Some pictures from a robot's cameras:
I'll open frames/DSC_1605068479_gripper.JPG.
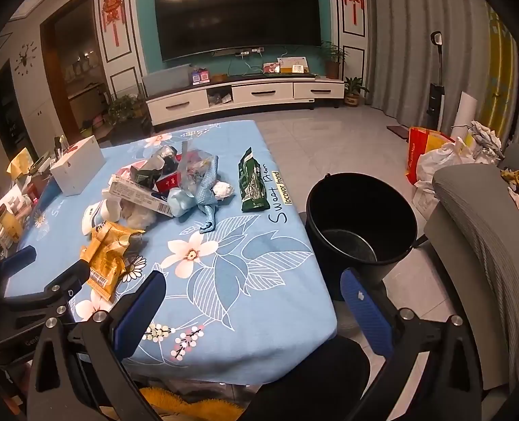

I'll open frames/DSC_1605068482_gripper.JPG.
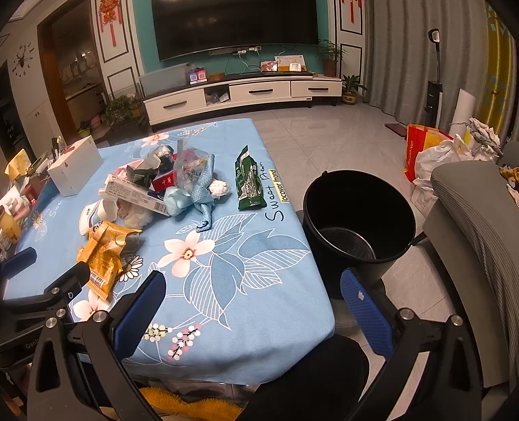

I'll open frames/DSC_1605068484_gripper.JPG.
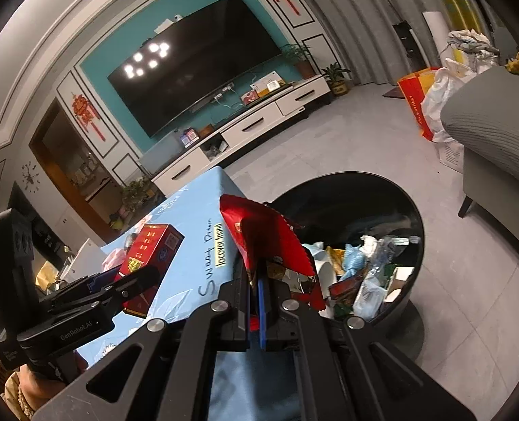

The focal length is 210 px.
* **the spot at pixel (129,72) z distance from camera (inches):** 59.9
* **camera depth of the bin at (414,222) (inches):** 6.5
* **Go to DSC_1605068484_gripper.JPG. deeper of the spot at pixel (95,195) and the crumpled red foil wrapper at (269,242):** spot at pixel (95,195)
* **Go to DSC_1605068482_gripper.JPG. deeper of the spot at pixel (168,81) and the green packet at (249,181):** spot at pixel (168,81)
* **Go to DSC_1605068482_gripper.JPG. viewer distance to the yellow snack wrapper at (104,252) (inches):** 9.9
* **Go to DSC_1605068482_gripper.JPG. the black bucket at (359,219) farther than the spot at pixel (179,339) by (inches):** 9.2
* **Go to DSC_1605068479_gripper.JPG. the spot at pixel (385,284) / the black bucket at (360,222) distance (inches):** 15.8
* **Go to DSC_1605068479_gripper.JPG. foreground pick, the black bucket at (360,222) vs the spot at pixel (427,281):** black bucket at (360,222)
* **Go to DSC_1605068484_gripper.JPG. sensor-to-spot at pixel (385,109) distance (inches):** 49.0
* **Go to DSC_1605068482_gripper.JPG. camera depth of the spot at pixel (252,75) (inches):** 68.7
